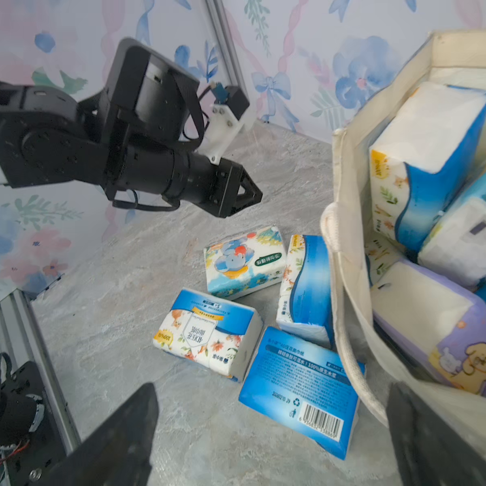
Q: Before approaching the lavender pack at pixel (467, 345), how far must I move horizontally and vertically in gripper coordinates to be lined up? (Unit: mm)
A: Right: 123 mm, down: 48 mm.
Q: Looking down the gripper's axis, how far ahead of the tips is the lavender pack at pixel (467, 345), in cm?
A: 7.1 cm.
